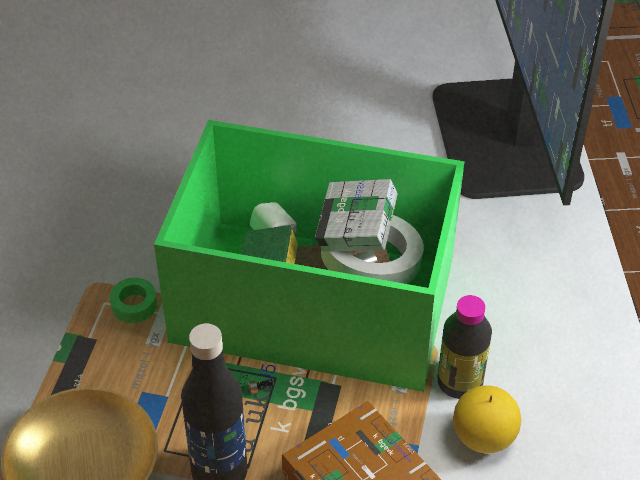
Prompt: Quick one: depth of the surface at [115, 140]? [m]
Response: Around 1.67 meters.

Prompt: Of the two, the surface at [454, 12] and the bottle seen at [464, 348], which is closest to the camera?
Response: The bottle seen at [464, 348] sits closer.

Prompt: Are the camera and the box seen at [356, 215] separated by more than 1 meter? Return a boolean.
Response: True

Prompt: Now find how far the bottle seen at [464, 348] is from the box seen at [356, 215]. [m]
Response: About 0.19 meters apart.

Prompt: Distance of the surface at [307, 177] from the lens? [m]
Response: It's roughly 1.47 meters from the lens.

